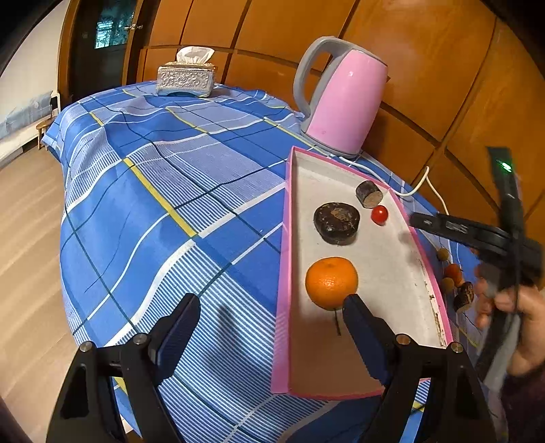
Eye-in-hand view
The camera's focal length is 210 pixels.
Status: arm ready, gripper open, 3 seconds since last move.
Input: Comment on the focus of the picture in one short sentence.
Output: Most of the scene is sharp, but the hand and device at the right edge are blurry.
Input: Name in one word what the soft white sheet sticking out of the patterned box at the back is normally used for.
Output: Wiping
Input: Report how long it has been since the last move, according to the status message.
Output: 3 seconds
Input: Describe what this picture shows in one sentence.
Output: A black gripper reaches over a table with a blue checked cloth, where a pink-edged box holds an orange and a few smaller items, with a pink jug-like container and a tissue box behind it.
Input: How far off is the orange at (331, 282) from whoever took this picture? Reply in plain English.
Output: Maybe 14.0 cm.
